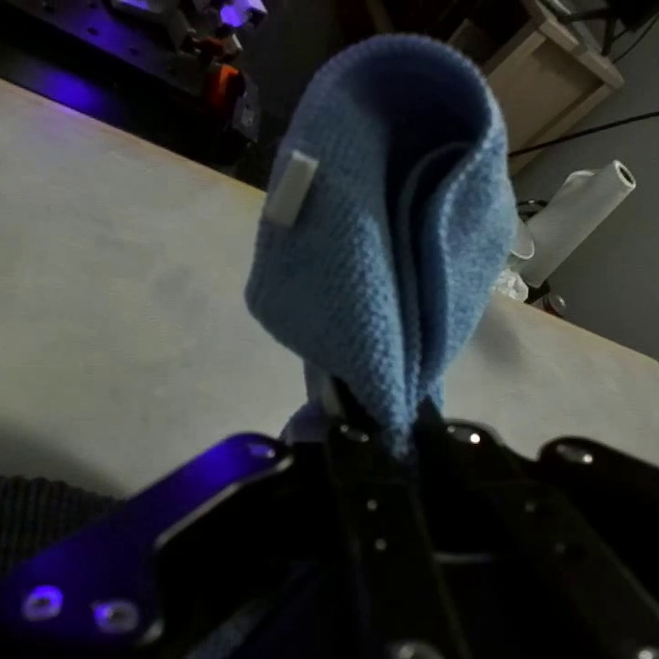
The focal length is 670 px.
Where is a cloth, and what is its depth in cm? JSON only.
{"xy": [371, 277], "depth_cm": 13.0}
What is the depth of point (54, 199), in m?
0.26
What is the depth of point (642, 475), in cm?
11.5
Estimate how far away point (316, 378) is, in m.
0.15
